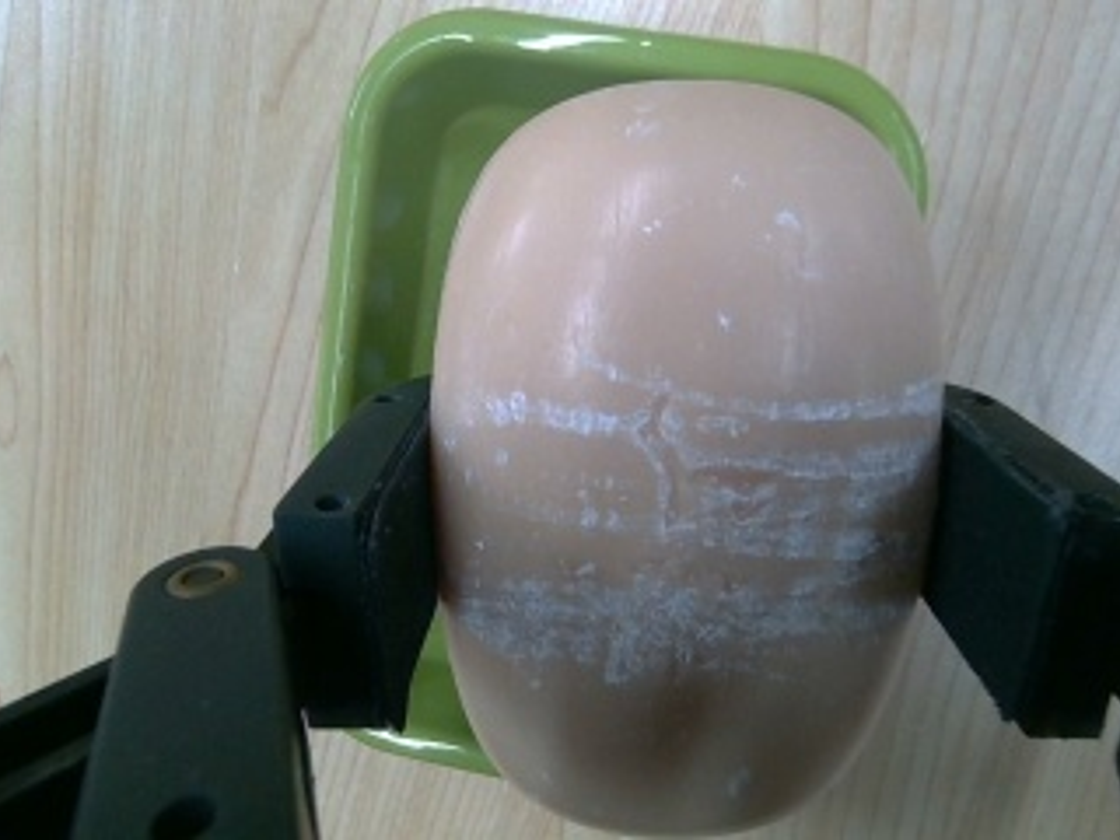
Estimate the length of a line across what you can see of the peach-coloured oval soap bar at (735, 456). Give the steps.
True size ≈ 5.0 cm
Edge pixels: (435, 456), (932, 456)
Apparent size = 932 − 435 = 497 px
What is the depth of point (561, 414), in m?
0.069
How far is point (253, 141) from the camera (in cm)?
15.7
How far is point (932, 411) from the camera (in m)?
0.076
